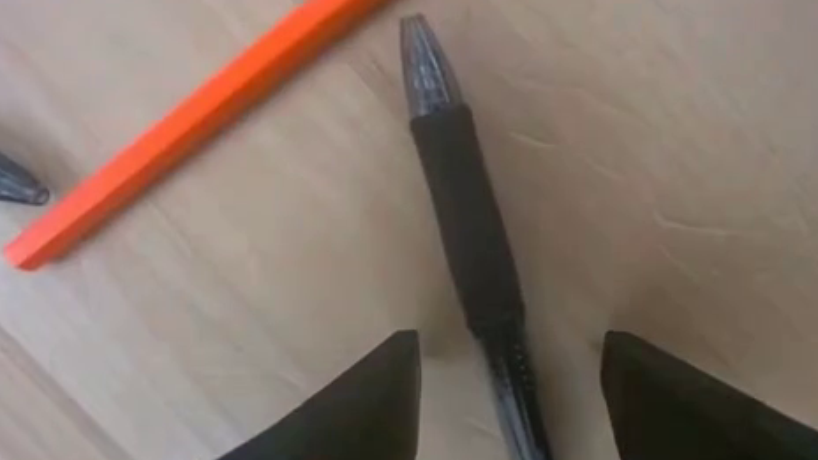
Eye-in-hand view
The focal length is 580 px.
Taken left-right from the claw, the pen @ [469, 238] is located 1 cm left.
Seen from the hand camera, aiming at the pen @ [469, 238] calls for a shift up.
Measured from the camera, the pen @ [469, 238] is 10 cm away.
